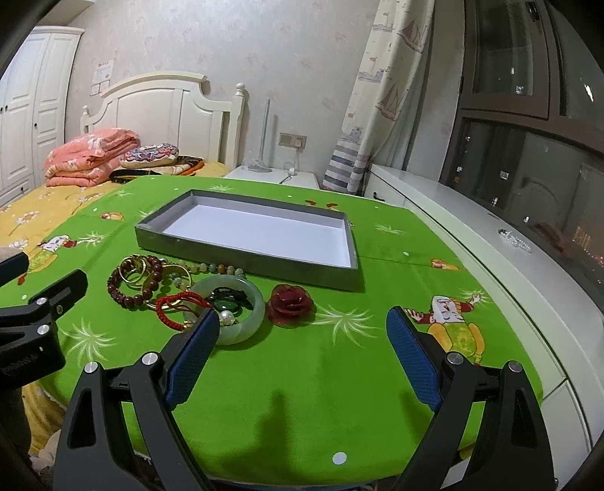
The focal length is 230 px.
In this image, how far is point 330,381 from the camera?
16.8 cm

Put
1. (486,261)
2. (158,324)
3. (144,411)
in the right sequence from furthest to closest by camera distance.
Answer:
(486,261)
(158,324)
(144,411)

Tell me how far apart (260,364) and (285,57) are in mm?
1611

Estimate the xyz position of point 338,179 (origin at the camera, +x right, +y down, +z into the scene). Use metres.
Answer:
(0.185, -0.373, 1.190)

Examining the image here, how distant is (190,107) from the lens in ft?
3.960

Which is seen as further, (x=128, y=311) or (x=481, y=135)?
(x=481, y=135)

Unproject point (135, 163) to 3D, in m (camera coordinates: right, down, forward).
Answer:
(-0.886, -0.452, 0.932)

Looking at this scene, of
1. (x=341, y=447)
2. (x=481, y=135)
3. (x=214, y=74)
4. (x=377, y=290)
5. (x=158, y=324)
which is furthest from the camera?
(x=214, y=74)

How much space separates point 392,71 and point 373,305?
38.27 inches

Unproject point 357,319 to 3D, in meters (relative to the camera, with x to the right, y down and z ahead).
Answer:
(0.056, 0.073, 0.233)

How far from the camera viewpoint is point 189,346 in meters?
0.076

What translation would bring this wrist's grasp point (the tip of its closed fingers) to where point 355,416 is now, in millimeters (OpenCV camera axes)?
(38, 91, 12)

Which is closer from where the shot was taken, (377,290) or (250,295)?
(250,295)

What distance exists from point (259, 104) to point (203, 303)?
57.54 inches

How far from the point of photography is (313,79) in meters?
1.188

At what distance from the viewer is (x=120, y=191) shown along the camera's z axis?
1.397ft

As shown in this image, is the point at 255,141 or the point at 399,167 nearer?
the point at 399,167

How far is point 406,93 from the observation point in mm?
783

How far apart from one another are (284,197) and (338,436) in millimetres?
472

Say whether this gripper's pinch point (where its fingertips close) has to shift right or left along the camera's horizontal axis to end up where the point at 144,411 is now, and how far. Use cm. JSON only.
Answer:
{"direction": "left", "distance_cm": 4.6}

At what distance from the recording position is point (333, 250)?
13.51 inches

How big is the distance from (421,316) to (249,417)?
0.214 meters

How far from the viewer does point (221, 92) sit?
120.6 centimetres

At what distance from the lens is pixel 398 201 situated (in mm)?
707

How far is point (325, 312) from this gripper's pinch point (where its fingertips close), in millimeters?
111

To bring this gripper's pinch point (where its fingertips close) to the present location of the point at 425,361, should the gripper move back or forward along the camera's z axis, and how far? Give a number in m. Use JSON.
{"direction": "back", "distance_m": 0.060}

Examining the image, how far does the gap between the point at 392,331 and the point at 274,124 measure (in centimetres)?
151.8
